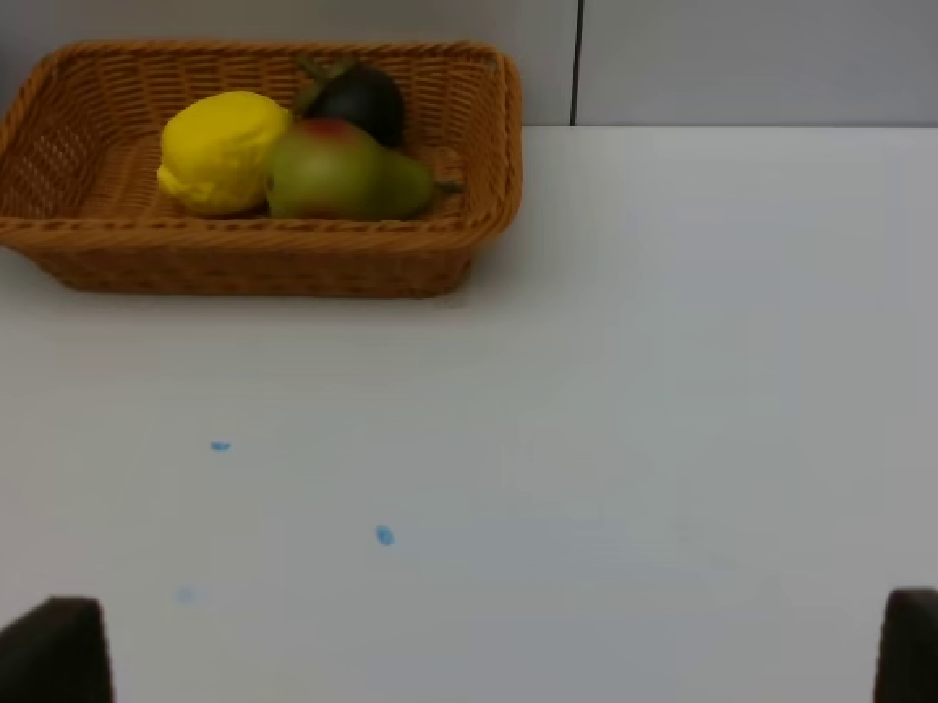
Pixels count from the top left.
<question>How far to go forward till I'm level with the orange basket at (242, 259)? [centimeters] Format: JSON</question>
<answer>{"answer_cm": 40.6}</answer>
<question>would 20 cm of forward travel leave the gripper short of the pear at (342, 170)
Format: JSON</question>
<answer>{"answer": true}</answer>
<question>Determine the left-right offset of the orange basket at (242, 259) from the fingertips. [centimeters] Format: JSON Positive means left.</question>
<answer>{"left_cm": 12.2}</answer>
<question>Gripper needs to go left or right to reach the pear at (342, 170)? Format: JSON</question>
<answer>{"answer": "left"}</answer>
